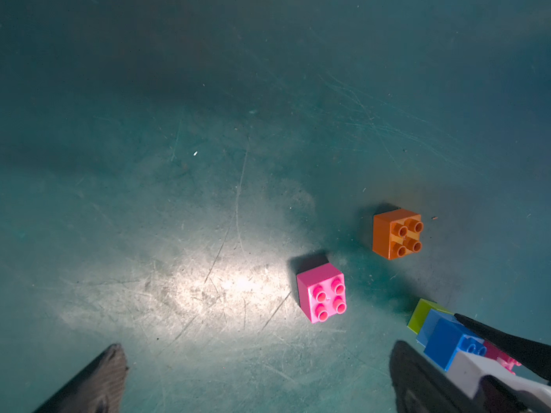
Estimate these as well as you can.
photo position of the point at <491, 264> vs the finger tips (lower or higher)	Higher.
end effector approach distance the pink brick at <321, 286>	3 in.
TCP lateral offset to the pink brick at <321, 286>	2 in to the right.
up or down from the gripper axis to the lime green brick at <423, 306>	Down.
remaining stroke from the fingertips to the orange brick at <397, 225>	4 in.
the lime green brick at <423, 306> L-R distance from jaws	6 in to the right.
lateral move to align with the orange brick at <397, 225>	4 in to the right.
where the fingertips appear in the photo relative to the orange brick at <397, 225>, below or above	Below.
